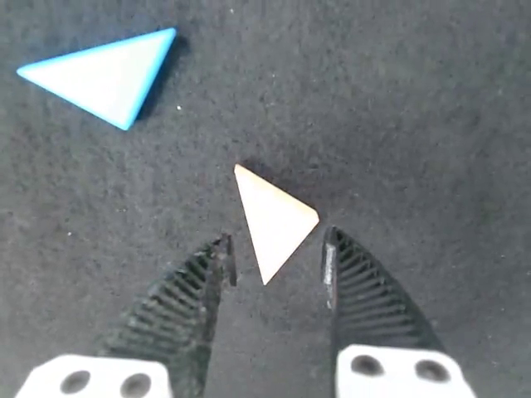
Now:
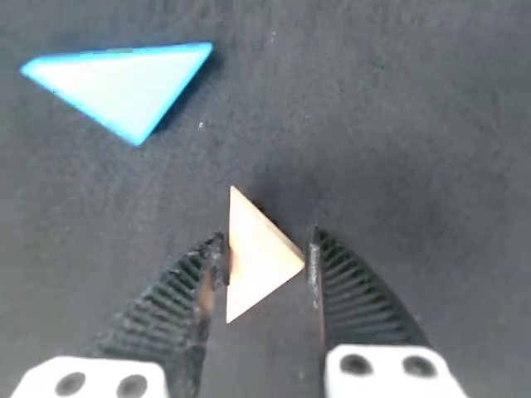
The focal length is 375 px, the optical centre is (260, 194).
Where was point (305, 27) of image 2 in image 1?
out of view
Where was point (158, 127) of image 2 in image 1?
[140, 113]
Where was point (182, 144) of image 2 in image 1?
[165, 126]
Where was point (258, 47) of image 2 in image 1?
[220, 25]
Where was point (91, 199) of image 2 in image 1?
[93, 188]
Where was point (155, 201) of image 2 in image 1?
[150, 183]
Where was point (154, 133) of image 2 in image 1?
[139, 120]
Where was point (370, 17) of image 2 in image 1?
out of view
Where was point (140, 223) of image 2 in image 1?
[140, 205]
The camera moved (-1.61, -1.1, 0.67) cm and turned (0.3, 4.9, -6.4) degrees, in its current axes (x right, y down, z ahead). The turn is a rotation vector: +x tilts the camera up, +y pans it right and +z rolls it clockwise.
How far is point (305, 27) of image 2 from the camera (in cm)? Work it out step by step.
In image 1: out of view, so can't triangulate
Depth by eye ≈ 11.1 cm
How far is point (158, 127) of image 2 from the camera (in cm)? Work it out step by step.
In image 1: (140, 113)
Lens distortion: small
Corrected for the turn = (140, 113) rotated by (-0.3, -4.9, 6.4) degrees = (114, 98)
Shift in x = 114 − 158 = -44 px
Pixels from centre = 114 − 260 = -146 px
Depth = (focal length × move right − pixels from centre × move ahead) / shift = (375 × (-1.61) − (-146) × 0.67) / (-44) = (-603.75 − (-97.82)) / (-44) = -505.93 / (-44) = 11.5 cm
